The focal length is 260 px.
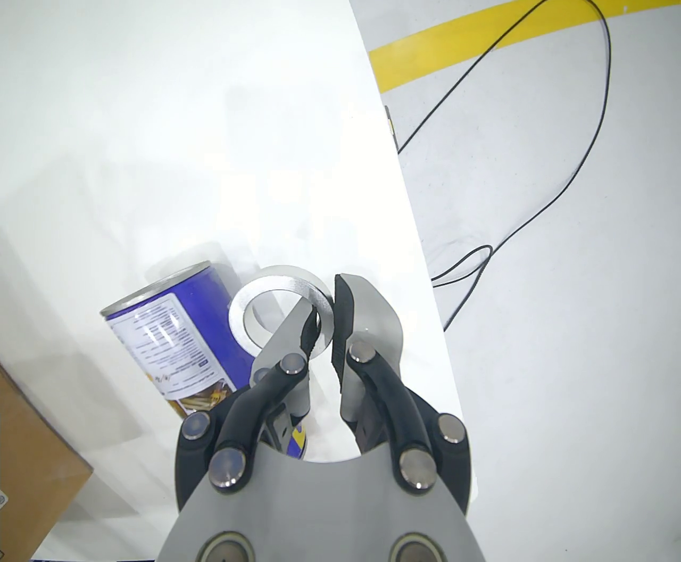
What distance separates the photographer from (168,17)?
0.135 m

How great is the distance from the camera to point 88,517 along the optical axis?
0.315m

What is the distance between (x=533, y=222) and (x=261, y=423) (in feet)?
3.028

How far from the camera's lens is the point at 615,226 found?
0.729 m

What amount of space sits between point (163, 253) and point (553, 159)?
3.070 feet

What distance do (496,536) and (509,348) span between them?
3.264ft

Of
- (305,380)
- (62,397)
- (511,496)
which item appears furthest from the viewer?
(511,496)

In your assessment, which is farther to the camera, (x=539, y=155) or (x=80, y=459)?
(x=539, y=155)

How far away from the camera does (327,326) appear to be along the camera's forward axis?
0.130 meters

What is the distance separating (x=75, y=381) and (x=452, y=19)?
38.46 inches

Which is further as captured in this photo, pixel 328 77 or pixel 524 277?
pixel 524 277

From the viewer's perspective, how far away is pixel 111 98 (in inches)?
5.89

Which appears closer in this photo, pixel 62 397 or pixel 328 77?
pixel 328 77

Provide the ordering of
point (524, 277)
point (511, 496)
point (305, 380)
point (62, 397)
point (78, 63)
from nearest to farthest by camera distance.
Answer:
point (305, 380)
point (78, 63)
point (62, 397)
point (524, 277)
point (511, 496)

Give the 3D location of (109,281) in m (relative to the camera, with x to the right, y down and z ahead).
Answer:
(-0.174, -0.003, 0.195)

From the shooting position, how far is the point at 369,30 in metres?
0.587

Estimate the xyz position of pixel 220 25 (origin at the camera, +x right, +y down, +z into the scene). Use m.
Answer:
(-0.066, -0.151, 0.137)

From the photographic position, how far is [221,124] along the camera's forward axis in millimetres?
155

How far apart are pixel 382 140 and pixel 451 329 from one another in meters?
0.812

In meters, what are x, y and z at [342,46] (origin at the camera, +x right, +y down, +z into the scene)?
(0.005, -0.138, 0.140)

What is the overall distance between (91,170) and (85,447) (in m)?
0.290

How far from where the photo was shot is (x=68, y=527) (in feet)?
1.084

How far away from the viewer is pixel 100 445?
0.862 feet
